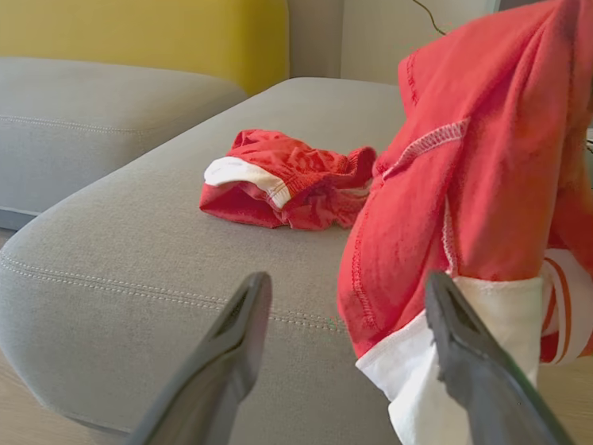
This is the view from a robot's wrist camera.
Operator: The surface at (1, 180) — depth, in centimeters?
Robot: Approx. 94.1 cm
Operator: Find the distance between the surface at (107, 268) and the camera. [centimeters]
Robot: Approx. 45.2 cm
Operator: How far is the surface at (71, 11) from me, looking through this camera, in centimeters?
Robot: Approx. 131.8 cm
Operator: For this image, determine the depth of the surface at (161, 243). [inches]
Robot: Approx. 18.2 in
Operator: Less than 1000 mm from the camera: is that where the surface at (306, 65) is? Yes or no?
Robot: No
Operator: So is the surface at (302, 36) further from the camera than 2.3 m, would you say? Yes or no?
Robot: No
